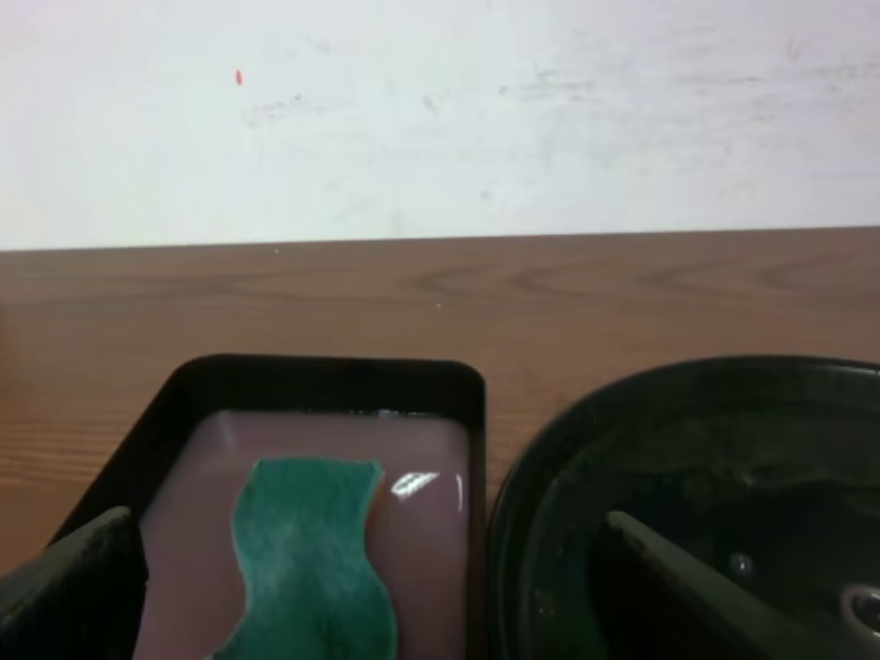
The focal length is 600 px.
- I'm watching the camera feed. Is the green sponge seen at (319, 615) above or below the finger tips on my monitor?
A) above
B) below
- B)
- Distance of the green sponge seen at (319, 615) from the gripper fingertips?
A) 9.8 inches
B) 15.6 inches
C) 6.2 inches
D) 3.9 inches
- C)
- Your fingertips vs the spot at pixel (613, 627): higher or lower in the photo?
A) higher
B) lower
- A)
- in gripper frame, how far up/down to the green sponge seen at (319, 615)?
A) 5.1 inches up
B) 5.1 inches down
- B)
